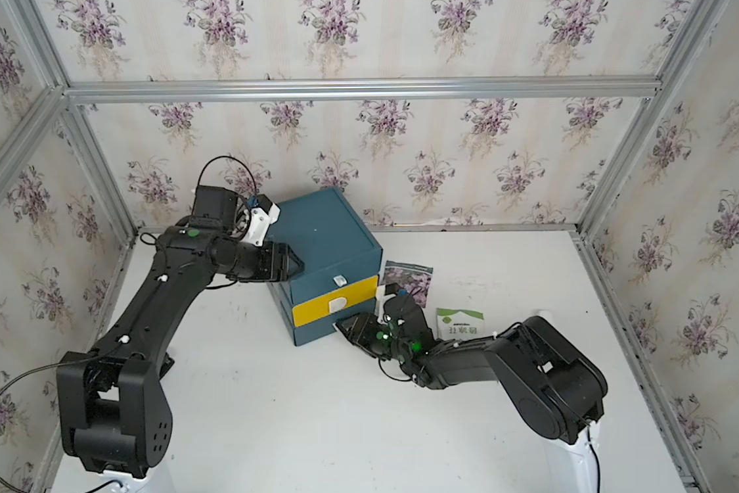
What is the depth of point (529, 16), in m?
0.891
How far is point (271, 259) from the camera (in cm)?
77.0
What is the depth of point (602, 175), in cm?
115.2
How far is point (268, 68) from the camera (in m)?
0.958
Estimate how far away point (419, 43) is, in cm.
92.7
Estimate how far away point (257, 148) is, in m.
1.089
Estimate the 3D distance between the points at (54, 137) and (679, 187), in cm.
125.4
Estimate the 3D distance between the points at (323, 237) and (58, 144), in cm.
58.2
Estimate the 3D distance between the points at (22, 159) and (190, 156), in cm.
35.7
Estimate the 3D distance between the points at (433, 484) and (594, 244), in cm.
78.8
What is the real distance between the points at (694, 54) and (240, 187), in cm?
96.7
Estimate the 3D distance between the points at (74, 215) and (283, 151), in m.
0.473
